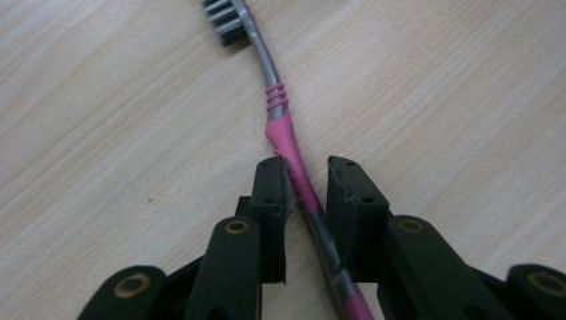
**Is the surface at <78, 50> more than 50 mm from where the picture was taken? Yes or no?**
yes

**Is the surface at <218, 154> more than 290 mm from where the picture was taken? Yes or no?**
no

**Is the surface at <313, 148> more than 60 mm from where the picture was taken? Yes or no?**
yes

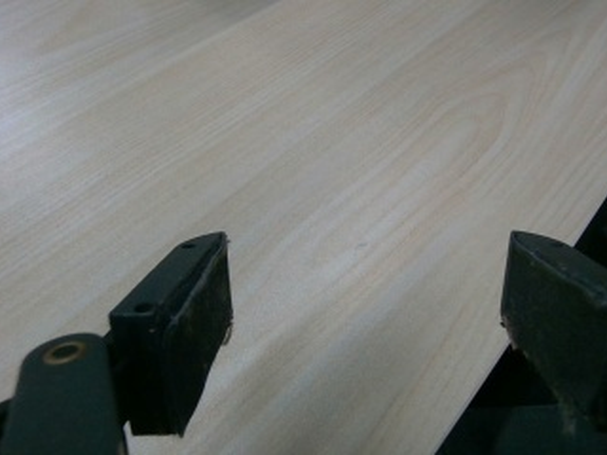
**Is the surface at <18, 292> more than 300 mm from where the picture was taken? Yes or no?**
no

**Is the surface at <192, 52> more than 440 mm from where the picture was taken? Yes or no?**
no

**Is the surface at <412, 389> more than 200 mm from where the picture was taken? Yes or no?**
no

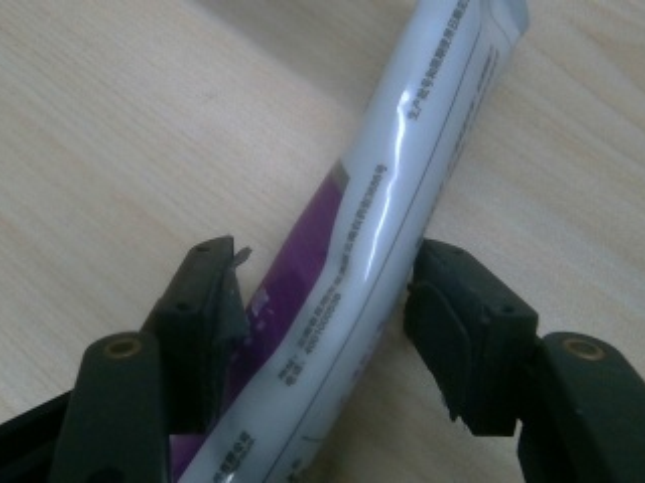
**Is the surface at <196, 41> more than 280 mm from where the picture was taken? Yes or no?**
no

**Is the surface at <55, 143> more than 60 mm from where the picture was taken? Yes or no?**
yes

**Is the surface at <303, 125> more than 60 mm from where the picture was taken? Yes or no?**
yes

